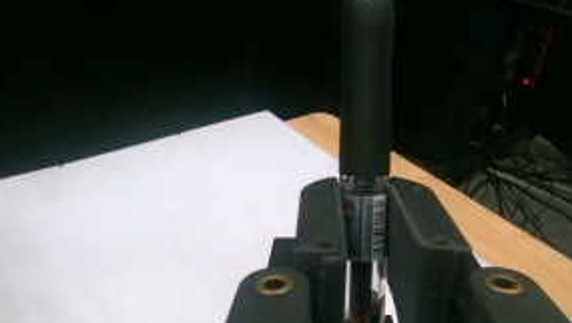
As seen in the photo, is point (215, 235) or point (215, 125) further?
point (215, 125)

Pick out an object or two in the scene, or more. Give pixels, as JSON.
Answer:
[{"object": "black pen", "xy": [366, 87]}]

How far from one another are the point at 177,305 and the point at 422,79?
155.2 centimetres

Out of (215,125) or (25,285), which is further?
(215,125)

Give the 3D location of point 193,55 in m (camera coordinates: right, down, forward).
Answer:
(-0.154, -0.178, 0.759)

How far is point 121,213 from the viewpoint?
1.297ft

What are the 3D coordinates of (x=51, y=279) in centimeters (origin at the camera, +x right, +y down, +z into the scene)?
(-17.2, 8.8, 32.8)

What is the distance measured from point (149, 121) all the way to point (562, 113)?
170.3cm

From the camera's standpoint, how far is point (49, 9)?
58.6 cm

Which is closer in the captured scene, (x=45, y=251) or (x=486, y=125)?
(x=45, y=251)

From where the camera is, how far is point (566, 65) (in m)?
1.71

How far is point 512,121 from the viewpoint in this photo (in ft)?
6.19

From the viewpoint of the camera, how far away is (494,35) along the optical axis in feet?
4.84

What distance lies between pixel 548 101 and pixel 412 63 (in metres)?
0.68

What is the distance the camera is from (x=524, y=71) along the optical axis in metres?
1.86

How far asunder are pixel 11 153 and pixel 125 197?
0.950 feet

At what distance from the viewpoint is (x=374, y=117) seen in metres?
0.10

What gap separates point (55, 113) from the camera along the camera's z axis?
0.63 metres
